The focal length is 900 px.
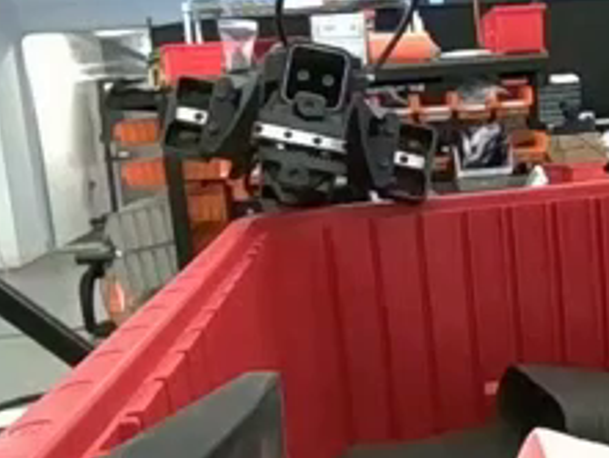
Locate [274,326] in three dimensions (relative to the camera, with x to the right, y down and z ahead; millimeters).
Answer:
(-16, 59, 545)

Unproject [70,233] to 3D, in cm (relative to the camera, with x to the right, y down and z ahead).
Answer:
(-135.1, 3.0, 554.8)

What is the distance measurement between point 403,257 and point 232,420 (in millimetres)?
521

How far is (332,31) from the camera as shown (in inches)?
90.94

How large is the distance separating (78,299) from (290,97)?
4.623m

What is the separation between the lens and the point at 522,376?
1.882ft

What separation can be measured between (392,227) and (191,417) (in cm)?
51.7

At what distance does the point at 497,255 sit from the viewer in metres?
0.606

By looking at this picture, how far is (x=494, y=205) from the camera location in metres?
0.603

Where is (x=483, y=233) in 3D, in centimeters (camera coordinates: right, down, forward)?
(12.5, 0.3, 60.5)

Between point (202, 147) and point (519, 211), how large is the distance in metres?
0.217

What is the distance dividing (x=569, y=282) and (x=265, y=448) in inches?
21.44

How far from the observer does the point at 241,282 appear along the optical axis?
45.4 cm

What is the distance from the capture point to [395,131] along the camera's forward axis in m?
0.611

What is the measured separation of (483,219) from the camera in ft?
1.981

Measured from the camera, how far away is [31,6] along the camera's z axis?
5.448 m

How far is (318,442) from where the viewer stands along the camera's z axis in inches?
23.00
